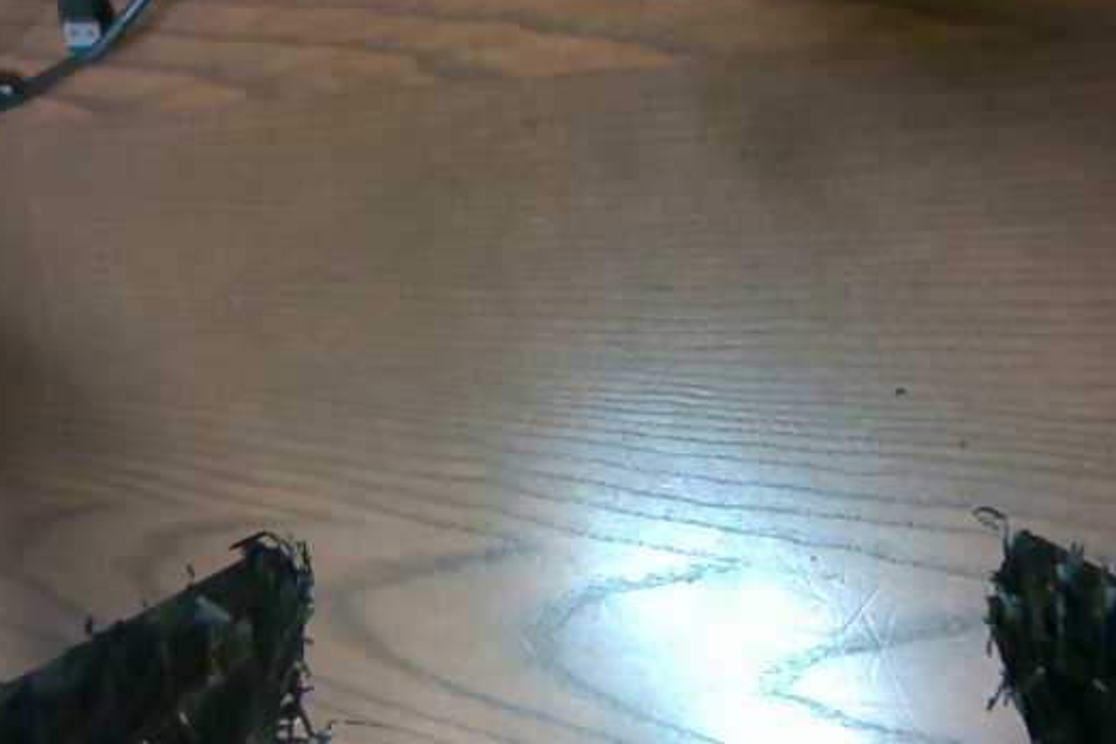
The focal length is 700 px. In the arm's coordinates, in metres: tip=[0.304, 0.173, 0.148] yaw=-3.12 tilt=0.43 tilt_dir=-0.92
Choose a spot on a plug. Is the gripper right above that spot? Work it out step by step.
Plug: pixel (86, 5)
Where the gripper would land: (751, 417)
Error right in the picture ≈ -0.281 m
Error up in the picture ≈ 0.165 m
Picture right, in the arm's axes = (cos(yaw), sin(yaw)) = (cos(-3.12), sin(-3.12)) = (-1.000, -0.022)
Picture up, in the arm's axes = (-sin(yaw), cos(yaw)) = (0.022, -1.000)
Move = error right × picture right + error up × picture up = -0.281 × (-1.000, -0.022) + 0.165 × (0.022, -1.000) = (0.285, -0.159) m
Goal = tip + move = (0.304, 0.173) + (0.285, -0.159) = (0.589, 0.014) m
Distance to move = √(0.285² + (-0.159)²) = 0.326 m
Lined up (within 0.02 m)? 0.326 ≥ 0.02, so no
